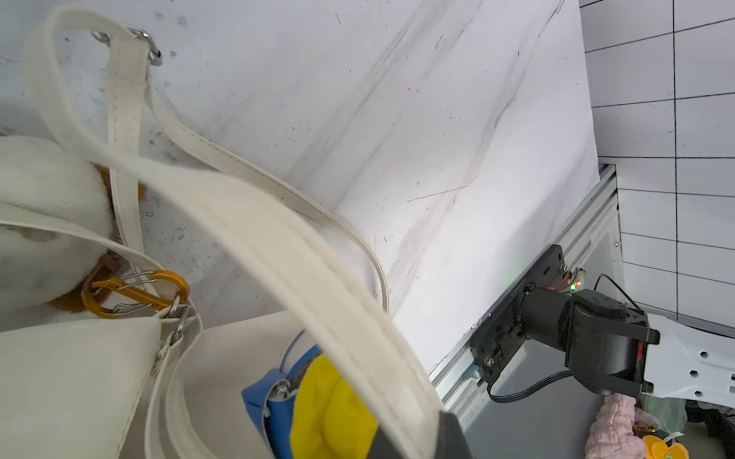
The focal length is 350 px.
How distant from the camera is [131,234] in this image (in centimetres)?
20.2

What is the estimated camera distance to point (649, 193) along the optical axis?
51.5cm

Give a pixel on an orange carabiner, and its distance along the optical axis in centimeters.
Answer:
[133, 295], 19.7 centimeters

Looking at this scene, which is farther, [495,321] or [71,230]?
[495,321]

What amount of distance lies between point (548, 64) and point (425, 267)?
0.284 m

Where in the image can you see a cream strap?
(265, 240)

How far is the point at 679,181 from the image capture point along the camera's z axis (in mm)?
474

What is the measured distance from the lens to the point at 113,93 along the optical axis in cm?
19.7

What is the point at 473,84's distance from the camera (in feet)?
1.128

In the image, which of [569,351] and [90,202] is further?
[569,351]

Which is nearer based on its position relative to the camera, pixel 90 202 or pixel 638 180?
pixel 90 202

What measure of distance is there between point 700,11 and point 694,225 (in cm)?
27.8

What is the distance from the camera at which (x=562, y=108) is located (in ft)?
1.448

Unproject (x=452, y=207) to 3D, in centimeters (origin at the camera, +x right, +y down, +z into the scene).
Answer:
(8.9, -2.0, 35.4)

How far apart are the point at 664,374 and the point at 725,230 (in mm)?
312

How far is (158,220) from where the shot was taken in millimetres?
221

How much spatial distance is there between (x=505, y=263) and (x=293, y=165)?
0.282 metres

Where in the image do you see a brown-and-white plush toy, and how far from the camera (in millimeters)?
[7, 230], 151 millimeters

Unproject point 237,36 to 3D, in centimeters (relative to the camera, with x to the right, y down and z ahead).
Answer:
(-7.8, -11.1, 22.9)

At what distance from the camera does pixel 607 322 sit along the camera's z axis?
0.320m
